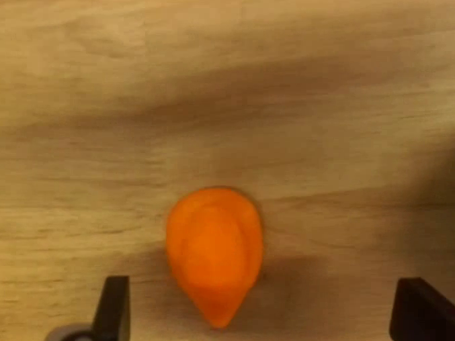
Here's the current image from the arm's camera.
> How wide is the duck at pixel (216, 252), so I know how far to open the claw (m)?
About 0.037m
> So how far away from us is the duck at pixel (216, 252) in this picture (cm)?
About 17.8cm
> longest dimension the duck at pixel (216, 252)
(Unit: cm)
About 5.5cm
